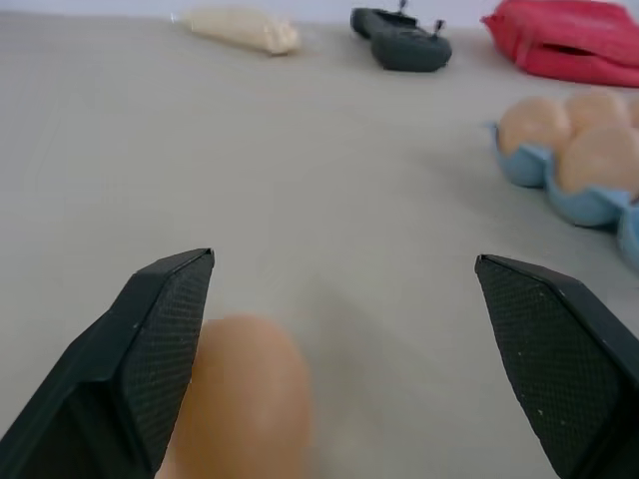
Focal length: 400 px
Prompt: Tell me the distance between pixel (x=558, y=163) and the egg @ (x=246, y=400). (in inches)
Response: Around 8.0 inches

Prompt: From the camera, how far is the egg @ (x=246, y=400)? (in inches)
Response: Around 3.5 inches

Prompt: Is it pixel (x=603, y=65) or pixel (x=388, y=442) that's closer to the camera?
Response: Pixel (x=388, y=442)

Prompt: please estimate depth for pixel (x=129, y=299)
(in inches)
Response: Around 2.7 inches

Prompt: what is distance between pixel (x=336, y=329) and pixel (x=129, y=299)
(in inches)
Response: Around 3.2 inches

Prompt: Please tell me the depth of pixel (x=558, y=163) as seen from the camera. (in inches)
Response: Around 8.3 inches

